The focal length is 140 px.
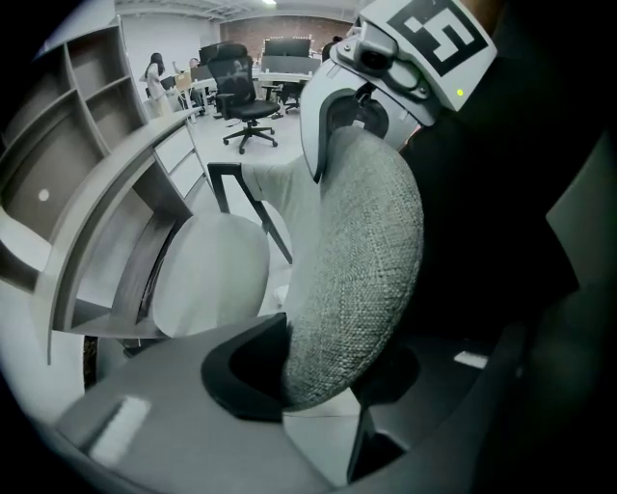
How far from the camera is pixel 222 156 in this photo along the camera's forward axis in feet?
4.545

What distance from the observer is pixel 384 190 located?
0.083 metres

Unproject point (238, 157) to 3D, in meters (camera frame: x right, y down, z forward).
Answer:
(-0.809, -0.995, 1.396)

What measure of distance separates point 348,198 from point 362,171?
0.034m

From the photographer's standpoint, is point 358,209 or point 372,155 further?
point 372,155

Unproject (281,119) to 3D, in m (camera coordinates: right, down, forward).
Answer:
(-0.494, -2.197, 2.027)

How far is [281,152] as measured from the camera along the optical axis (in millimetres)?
1508

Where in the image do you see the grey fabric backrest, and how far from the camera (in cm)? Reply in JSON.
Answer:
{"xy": [357, 271], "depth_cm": 6.3}

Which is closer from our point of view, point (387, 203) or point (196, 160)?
point (387, 203)

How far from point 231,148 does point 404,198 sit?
2099 millimetres

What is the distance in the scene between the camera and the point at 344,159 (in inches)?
4.47

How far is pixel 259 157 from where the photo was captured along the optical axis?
56.33 inches

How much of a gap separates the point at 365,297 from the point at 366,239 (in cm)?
2.7

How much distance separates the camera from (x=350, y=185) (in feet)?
0.308

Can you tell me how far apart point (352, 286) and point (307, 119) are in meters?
0.137

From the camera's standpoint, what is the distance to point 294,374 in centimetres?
6.7

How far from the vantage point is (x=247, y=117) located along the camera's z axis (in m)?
1.107

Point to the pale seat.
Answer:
(213, 281)

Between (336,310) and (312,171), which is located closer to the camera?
(336,310)
